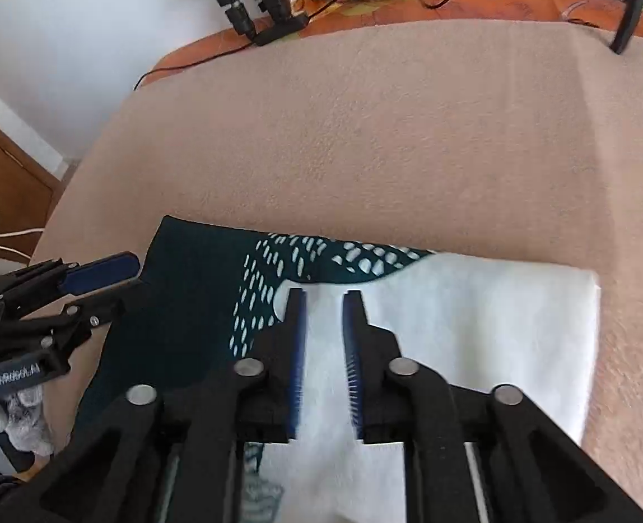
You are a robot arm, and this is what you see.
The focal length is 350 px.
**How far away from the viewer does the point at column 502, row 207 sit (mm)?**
About 160 mm

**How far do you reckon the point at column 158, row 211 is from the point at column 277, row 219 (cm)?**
About 12.5 cm

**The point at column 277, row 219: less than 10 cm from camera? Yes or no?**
No

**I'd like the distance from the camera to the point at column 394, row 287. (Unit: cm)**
About 15.1 cm

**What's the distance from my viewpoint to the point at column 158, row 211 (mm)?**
About 268 mm

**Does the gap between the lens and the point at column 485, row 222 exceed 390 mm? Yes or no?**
No

